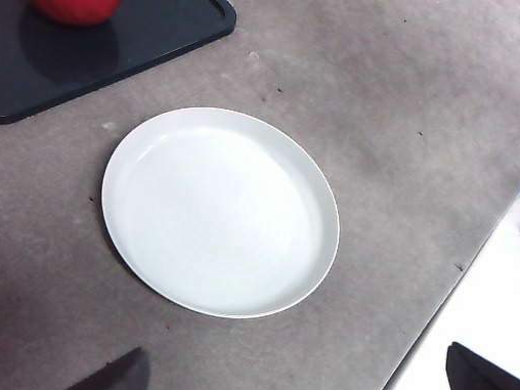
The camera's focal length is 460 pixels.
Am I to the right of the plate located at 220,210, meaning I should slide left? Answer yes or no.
Yes

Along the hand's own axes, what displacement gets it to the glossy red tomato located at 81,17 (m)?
left by 0.178, up by 0.112 and forward by 0.315

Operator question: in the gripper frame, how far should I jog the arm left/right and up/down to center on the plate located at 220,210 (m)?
left by 0.065 and down by 0.033

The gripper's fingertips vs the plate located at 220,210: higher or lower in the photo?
Lower

